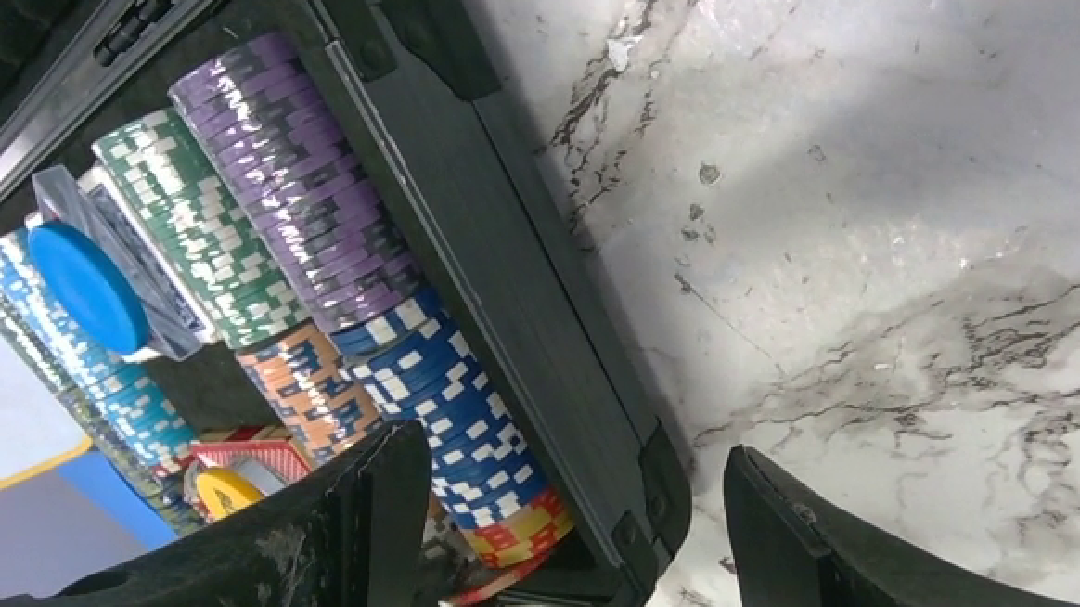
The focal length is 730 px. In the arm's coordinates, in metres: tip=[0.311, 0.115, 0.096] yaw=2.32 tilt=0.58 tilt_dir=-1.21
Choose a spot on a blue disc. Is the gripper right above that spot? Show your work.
Blue disc: at (80, 273)
Going straight down, the gripper lands at: (729, 282)
Gap right in the picture ≈ -0.193 m
Gap up in the picture ≈ -0.011 m
Picture right, in the arm's axes = (cos(yaw), sin(yaw)) = (cos(2.32), sin(2.32)) = (-0.681, 0.732)
Picture up, in the arm's axes = (-sin(yaw), cos(yaw)) = (-0.732, -0.681)
Move = gap right × picture right + gap up × picture up = -0.193 × (-0.681, 0.732) + (-0.011) × (-0.732, -0.681) = (0.139, -0.134) m
Target = tip + move = (0.311, 0.115) + (0.139, -0.134) = (0.450, -0.019) m
Length of the move = √(0.139² + (-0.134)²) = 0.193 m
Lined up (within 0.02 m)? 0.193 ≥ 0.02, so no
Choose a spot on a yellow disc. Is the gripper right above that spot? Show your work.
Yellow disc: at (225, 490)
Going straight down, the gripper lands at: (729, 282)
Gap right in the picture ≈ -0.168 m
Gap up in the picture ≈ -0.102 m
Picture right, in the arm's axes = (cos(yaw), sin(yaw)) = (cos(2.32), sin(2.32)) = (-0.681, 0.732)
Picture up, in the arm's axes = (-sin(yaw), cos(yaw)) = (-0.732, -0.681)
Move = gap right × picture right + gap up × picture up = -0.168 × (-0.681, 0.732) + (-0.102) × (-0.732, -0.681) = (0.189, -0.054) m
Target = tip + move = (0.311, 0.115) + (0.189, -0.054) = (0.500, 0.061) m
Length of the move = √(0.189² + (-0.054)²) = 0.197 m
Lined up (within 0.02 m)? 0.197 ≥ 0.02, so no
